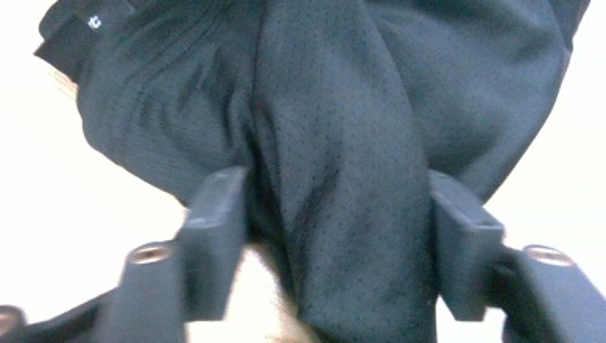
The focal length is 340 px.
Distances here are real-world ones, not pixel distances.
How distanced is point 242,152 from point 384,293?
2.00 inches

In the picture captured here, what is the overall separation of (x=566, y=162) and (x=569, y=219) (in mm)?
24

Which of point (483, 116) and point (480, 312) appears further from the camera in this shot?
point (483, 116)

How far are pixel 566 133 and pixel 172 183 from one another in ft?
0.48

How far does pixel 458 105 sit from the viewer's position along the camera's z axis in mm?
98

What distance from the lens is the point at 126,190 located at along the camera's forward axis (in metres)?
0.12

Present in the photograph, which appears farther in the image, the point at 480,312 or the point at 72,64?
the point at 72,64

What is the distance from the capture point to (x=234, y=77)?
0.332 ft

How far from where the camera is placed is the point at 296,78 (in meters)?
0.08

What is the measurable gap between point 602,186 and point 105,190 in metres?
0.18

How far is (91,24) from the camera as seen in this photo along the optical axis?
4.07 inches

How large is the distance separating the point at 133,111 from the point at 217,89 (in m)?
0.03

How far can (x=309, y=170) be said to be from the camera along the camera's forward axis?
0.08m

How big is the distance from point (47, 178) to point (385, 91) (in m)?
0.12

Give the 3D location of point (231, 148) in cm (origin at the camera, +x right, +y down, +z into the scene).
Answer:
(-2.0, -0.6, 9.4)

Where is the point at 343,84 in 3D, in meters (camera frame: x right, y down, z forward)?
(0.010, -0.021, 0.081)

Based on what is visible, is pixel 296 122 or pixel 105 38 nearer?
pixel 296 122

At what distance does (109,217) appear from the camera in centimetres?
11.2

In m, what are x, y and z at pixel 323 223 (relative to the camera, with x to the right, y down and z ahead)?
(0.004, 0.011, 0.072)

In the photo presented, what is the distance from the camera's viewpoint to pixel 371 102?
0.08m

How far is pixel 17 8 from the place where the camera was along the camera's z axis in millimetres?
167
